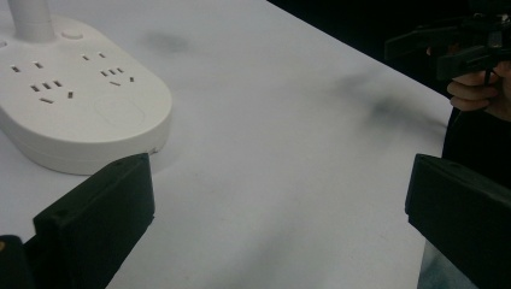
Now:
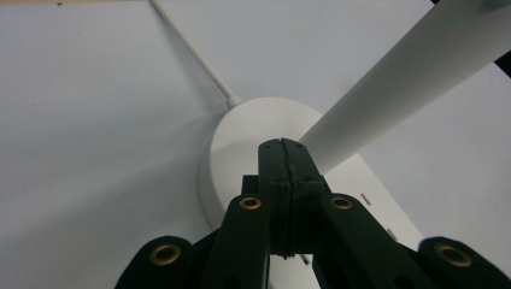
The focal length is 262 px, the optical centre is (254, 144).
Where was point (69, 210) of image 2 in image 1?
out of view
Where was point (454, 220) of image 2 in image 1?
[236, 97]
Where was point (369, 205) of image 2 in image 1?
[105, 58]
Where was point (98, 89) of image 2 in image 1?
out of view
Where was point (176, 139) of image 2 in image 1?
out of view
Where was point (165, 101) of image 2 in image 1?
out of view
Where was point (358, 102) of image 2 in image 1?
out of view
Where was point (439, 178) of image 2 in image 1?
[229, 77]
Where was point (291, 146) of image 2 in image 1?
out of view
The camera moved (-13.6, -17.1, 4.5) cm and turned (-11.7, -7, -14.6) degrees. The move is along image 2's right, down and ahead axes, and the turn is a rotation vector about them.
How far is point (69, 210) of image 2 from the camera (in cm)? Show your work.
In image 1: out of view, so can't triangulate
Estimated depth ≈ 12.2 cm
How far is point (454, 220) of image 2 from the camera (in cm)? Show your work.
In image 1: (236, 97)
Lens distortion: small
With the camera's turn undone = (236, 97) rotated by (11.7, 7, 14.6) degrees = (288, 40)
Parallax in y = 40 - 220 = -180 px
Pixels from centre = 40 - 144 = -104 px
Depth = (focal length × move down - pixels from centre × move ahead) / parallax = (262 × (-17.1) - (-104) × 4.5) / (-180) = (-4480.2 - (-468)) / (-180) = -4012.2 / (-180) = 22.3 cm
